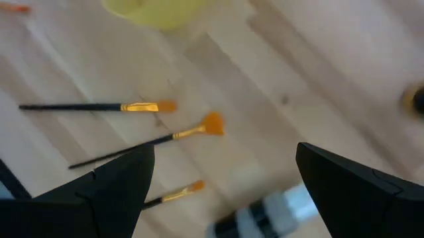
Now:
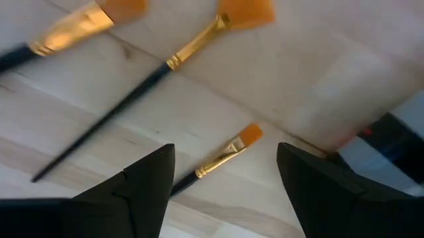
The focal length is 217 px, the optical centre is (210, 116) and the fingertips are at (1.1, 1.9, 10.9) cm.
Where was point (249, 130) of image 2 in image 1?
[198, 182]
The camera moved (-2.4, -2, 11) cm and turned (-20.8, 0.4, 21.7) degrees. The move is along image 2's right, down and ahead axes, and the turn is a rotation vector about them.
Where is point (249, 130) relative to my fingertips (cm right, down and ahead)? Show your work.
Match in image 1: (198, 182)
Lens distortion: small
Without the rotation = (198, 182) rotated by (20.8, -0.4, -21.7) degrees = (207, 103)
Disparity in x = 207 − 249 = -42 px
Pixels from centre = 207 − 210 = -3 px
Depth = (focal length × move right − pixels from centre × move ahead) / disparity = (217 × (-2.4) − (-3) × 11) / (-42) = (-520.8 − (-33)) / (-42) = -487.8 / (-42) = 11.6 cm
Right of the camera = (x − centre x) × depth / focal length = (249 − 210) × 11.6 / 217 = 2.1 cm
Down from the camera = (y − centre y) × depth / focal length = (130 − 116) × 11.6 / 217 = 0.7 cm
Offset = (right, down, depth) − fingertips = (2.1, 0.7, 11.6) − (1.1, 1.9, 10.9) = (1.0, -1.2, 0.7) cm
Between the fingers? maybe
